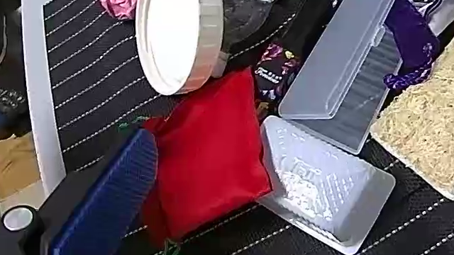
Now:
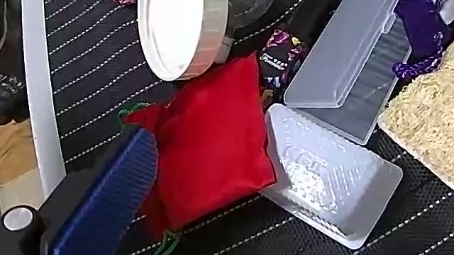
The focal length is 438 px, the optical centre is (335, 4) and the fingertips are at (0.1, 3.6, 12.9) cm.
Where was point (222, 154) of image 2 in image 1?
[219, 164]
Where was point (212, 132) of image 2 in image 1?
[209, 143]
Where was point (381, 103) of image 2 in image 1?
[373, 113]
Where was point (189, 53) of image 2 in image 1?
[187, 68]
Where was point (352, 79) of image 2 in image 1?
[344, 90]
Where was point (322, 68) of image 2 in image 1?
[315, 81]
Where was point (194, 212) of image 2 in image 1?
[193, 221]
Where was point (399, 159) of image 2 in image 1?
[391, 167]
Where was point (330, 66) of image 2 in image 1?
[322, 78]
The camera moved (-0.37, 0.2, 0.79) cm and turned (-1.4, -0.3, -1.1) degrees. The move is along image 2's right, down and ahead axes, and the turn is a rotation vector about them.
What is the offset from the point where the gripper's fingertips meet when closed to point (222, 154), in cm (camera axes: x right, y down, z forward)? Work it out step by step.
Same point in image 1: (219, 164)
Lens distortion: too large to triangulate
Estimated depth ~ 20.4 cm
Right of the camera ~ -5.6 cm
Down from the camera ~ 7.5 cm
From the fingertips = (right, down, depth) - fingertips = (-5.6, 7.5, 20.4) - (0.1, 3.6, 12.9) = (-5.7, 3.9, 7.5) cm
Between the fingers? no
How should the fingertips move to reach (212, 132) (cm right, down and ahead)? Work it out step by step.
Same point in image 1: (209, 143)
Lens distortion: too large to triangulate
Estimated depth ~ 21.9 cm
Right of the camera ~ -6.5 cm
Down from the camera ~ 6.8 cm
From the fingertips = (right, down, depth) - fingertips = (-6.5, 6.8, 21.9) - (0.1, 3.6, 12.9) = (-6.6, 3.2, 9.0) cm
Between the fingers? no
